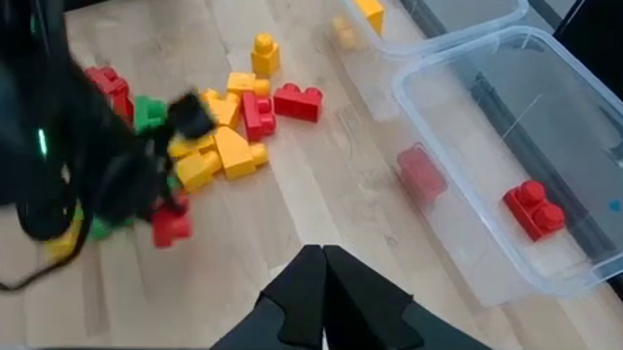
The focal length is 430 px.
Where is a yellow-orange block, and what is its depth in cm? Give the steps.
Pixel: (266, 49)
Endpoints: (265, 33), (265, 75)
Apparent size = 75 - 33 = 42 px
Real size ≈ 6.0 cm
Depth = focal length · real size / apparent size = 430 · 6.0 / 42 = 61.4 cm
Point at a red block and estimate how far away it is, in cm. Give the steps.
Pixel: (540, 216)
Endpoints: (519, 187), (552, 232)
Apparent size = √((552 - 519)² + (232 - 187)²) = 56 px
Real size ≈ 6.1 cm
Depth = focal length · real size / apparent size = 430 · 6.1 / 56 = 46.8 cm
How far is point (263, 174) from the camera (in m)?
0.557
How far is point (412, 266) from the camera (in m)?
0.488
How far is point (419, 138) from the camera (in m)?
0.394
